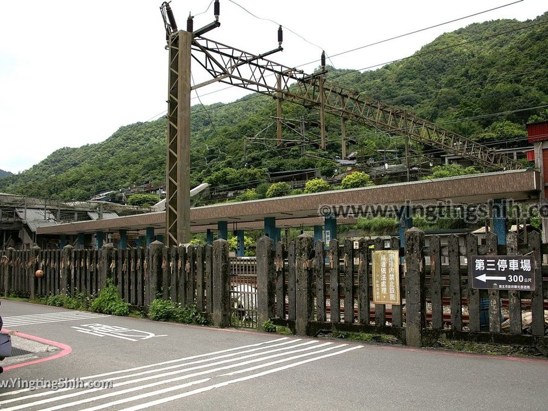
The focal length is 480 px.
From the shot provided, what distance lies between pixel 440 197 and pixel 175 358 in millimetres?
14731

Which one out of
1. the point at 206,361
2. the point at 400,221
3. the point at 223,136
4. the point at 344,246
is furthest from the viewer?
the point at 223,136

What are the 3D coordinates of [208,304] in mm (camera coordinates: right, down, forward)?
(-1571, 2361, 11373)

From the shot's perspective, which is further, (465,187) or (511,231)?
(465,187)

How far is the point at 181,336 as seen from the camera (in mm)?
9844

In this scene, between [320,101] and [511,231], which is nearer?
[511,231]

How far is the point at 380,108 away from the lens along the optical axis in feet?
75.3

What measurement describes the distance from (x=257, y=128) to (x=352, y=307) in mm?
23305

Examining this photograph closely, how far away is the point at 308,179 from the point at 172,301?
45320 mm

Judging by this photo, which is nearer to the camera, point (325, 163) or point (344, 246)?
point (344, 246)

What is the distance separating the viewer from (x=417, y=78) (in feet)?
195

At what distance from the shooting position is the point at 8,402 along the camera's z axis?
5.40 metres

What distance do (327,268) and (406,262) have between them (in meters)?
1.71

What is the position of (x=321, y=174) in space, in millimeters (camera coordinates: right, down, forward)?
(5561, -3598, 55948)

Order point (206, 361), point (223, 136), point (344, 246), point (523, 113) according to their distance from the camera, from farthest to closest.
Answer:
1. point (523, 113)
2. point (223, 136)
3. point (344, 246)
4. point (206, 361)

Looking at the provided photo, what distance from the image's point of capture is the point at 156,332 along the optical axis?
1034 cm

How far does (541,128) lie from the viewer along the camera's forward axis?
76.3 feet

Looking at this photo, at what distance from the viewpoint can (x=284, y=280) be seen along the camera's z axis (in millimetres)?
10154

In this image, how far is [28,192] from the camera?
7298 centimetres

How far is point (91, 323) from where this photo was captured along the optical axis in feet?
38.8

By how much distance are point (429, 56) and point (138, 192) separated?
43748mm

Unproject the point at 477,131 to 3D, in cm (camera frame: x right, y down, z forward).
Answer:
(2029, -739, 4792)

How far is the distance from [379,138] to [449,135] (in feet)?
45.9
